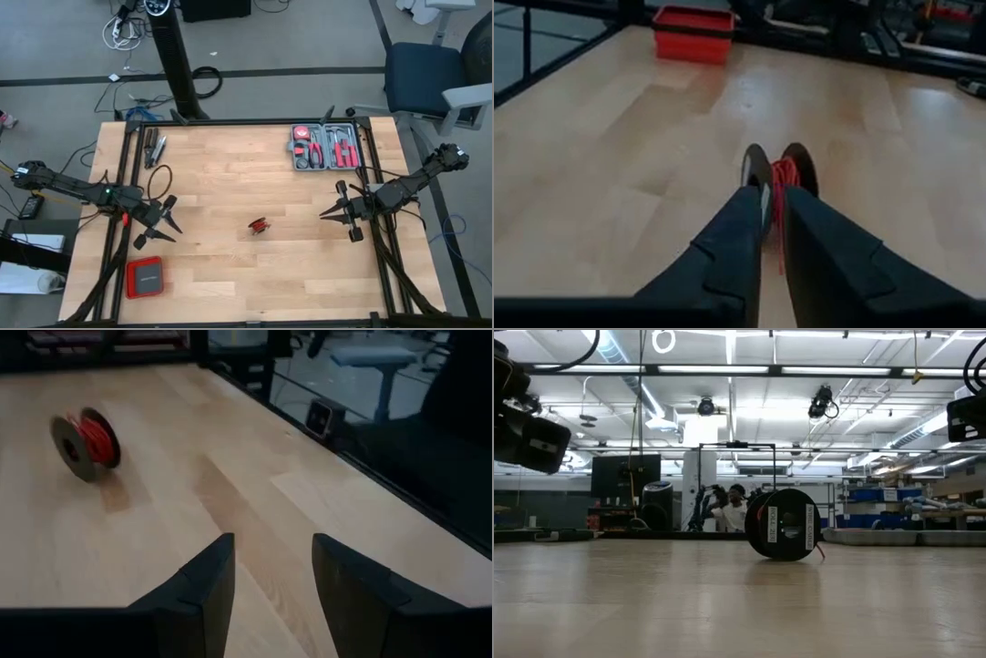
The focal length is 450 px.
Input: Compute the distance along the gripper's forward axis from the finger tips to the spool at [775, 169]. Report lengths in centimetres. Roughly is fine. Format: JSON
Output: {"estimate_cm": 18}
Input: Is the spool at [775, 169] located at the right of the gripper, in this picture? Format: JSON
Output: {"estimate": true}
